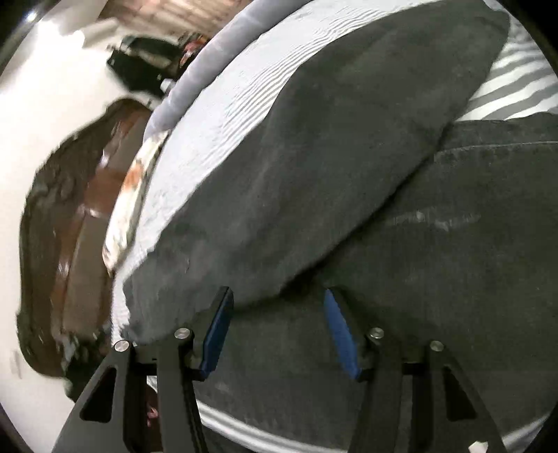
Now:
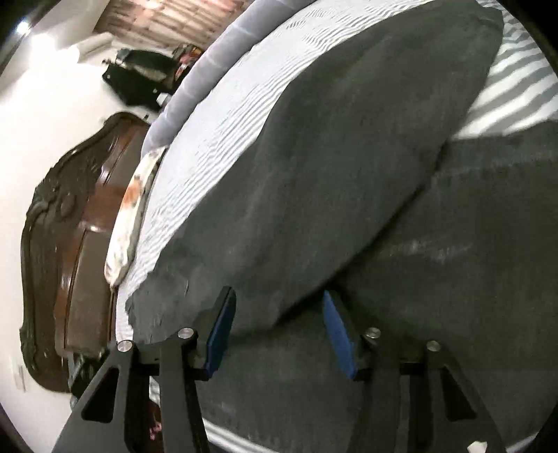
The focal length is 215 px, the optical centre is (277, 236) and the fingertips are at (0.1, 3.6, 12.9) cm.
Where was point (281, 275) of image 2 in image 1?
[286, 246]
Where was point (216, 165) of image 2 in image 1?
[221, 146]
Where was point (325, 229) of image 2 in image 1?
[330, 201]
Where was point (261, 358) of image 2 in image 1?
[262, 334]
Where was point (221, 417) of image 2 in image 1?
[217, 399]
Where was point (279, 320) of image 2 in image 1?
[284, 289]
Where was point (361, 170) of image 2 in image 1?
[366, 147]
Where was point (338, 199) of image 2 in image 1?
[342, 175]
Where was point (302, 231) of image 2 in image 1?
[307, 204]
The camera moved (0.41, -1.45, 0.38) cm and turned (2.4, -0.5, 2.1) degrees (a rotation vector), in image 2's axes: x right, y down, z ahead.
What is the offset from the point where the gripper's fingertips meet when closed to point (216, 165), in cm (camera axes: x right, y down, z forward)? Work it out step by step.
Same point in image 1: (221, 146)
Lens distortion: small
Corrected for the turn = (221, 146) rotated by (-2.4, 0.5, -2.1) degrees = (221, 159)
Parallax in y = 159 - 165 = -6 px, too small to triangulate
Estimated depth ~ 30.5 cm
Right of the camera ~ -9.3 cm
Down from the camera ~ -10.8 cm
Offset = (right, down, depth) - fingertips = (-9.3, -10.8, 30.5) - (0.1, 3.6, 12.9) = (-9.4, -14.4, 17.6) cm
Would the fingertips close on that exact spot? no
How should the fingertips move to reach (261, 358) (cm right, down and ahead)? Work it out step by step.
Same point in image 1: (262, 334)
Lens distortion: too large to triangulate
Estimated depth ~ 12.6 cm
Right of the camera ~ -1.1 cm
Down from the camera ~ 8.1 cm
Offset = (right, down, depth) - fingertips = (-1.1, 8.1, 12.6) - (0.1, 3.6, 12.9) = (-1.2, 4.5, -0.3) cm
Would the fingertips close on that exact spot? no
